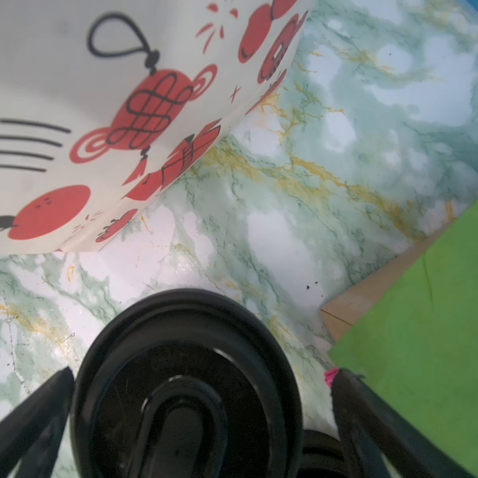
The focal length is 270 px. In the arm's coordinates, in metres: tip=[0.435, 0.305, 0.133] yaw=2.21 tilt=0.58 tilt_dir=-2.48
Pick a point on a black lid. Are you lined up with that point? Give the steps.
Black lid: at (188, 405)
Where the gripper would land: (197, 383)
Gap right in the picture ≈ -0.003 m
Gap up in the picture ≈ -0.004 m
Picture right, in the arm's axes = (cos(yaw), sin(yaw)) = (cos(2.21), sin(2.21)) = (-0.597, 0.803)
Picture up, in the arm's axes = (-sin(yaw), cos(yaw)) = (-0.803, -0.597)
Move = gap right × picture right + gap up × picture up = -0.003 × (-0.597, 0.803) + (-0.004) × (-0.803, -0.597) = (0.005, 0.000) m
Target = tip + move = (0.435, 0.305) + (0.005, 0.000) = (0.440, 0.305) m
Distance to move = √(0.005² + 0.000²) = 0.005 m
Lined up (within 0.02 m)? 0.005 < 0.02, so yes
